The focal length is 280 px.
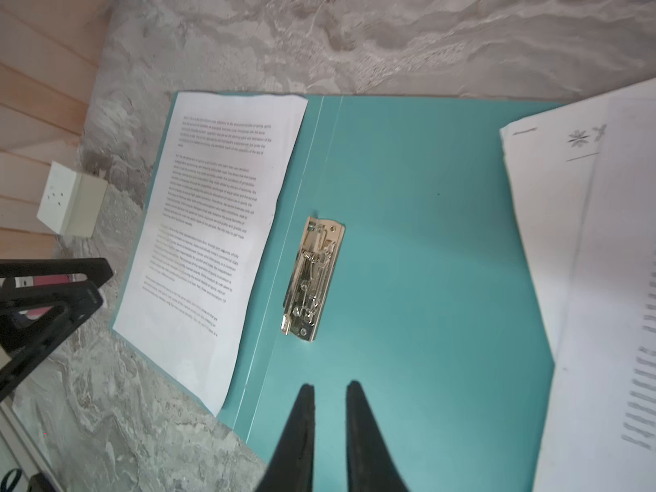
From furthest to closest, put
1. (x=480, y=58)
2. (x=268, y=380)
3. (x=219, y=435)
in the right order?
(x=219, y=435) → (x=268, y=380) → (x=480, y=58)

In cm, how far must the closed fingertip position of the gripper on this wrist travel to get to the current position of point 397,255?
13.6

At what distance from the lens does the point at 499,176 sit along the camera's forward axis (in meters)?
0.19

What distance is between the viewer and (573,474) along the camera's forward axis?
157 millimetres

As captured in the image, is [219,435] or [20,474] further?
[20,474]

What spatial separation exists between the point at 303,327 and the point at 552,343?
174mm

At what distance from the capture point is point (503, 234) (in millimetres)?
183

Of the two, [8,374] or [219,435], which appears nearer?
[8,374]

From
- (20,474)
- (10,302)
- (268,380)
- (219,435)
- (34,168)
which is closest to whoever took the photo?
(10,302)

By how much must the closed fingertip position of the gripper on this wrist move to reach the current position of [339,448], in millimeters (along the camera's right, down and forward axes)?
(10, 99, 122)

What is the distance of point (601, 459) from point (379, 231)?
0.575ft

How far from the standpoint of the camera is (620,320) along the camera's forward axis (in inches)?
6.06

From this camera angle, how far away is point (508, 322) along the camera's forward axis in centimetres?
17.7

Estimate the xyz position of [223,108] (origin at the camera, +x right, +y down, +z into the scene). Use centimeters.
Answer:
(-12.0, -14.9, 31.3)

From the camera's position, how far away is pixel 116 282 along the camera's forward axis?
0.37m

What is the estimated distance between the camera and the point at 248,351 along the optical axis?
26.4 centimetres

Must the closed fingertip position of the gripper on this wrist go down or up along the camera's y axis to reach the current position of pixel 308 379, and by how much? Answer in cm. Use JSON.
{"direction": "down", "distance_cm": 5.7}

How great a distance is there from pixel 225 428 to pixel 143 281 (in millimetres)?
197

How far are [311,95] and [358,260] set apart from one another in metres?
0.16

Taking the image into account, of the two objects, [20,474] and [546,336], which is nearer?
[546,336]

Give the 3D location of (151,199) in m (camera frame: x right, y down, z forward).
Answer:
(-0.230, -0.057, 0.357)

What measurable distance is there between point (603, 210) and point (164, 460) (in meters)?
0.44

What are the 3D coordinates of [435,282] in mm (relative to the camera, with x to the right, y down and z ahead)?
(77, 25, 199)

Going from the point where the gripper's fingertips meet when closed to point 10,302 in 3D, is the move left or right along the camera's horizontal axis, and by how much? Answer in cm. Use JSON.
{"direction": "left", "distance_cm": 15.3}

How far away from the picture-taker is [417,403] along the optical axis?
19.6 cm

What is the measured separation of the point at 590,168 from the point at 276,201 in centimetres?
23.1

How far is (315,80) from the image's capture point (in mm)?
264
